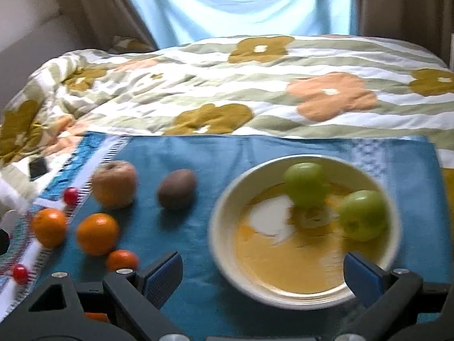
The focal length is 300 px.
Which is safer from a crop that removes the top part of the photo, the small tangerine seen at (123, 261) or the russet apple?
the small tangerine
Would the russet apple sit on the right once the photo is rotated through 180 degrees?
yes
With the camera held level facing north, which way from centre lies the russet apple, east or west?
west
